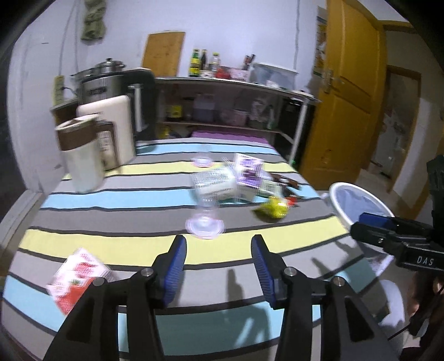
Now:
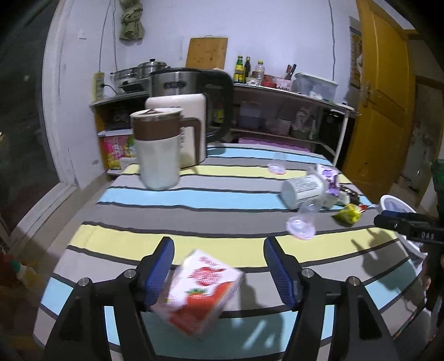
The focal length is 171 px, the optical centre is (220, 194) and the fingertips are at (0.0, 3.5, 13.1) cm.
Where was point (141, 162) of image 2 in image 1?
[68, 169]
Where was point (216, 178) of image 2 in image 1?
[136, 177]
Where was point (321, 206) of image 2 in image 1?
[239, 200]
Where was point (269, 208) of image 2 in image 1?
[177, 205]
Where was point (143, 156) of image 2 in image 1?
[67, 164]
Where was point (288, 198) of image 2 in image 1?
[197, 193]
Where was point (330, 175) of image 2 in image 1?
[251, 164]
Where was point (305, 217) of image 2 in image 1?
[214, 213]
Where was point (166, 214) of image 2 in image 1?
[83, 216]
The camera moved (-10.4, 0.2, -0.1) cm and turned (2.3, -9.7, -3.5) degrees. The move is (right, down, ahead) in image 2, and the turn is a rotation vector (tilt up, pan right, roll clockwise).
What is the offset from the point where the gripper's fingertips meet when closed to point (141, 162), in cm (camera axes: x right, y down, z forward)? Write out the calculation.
Match in image 1: (68, 169)
Lens distortion: too large to triangulate
Estimated depth ≈ 26.4 cm
Right of the camera ≈ -13.2 cm
Down from the camera ≈ -5.3 cm
From the fingertips = (right, down, depth) - fingertips = (-13.2, -5.3, 26.4) - (0.0, 3.5, 13.1) = (-13.2, -8.8, 13.3) cm
Between the fingers? no
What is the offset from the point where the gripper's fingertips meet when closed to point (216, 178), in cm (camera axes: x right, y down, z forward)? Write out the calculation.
Match in image 1: (136, 177)
Lens distortion: too large to triangulate
Estimated depth ≈ 33.9 cm
Right of the camera = (x - centre x) × depth / focal length = (216 - 220) × 33.9 / 171 = -0.8 cm
Down from the camera = (y - centre y) × depth / focal length = (178 - 194) × 33.9 / 171 = -3.2 cm
From the fingertips = (right, down, depth) - fingertips = (-0.8, -3.2, 33.9) - (0.0, 3.5, 13.1) = (-0.8, -6.7, 20.8) cm
Between the fingers? no
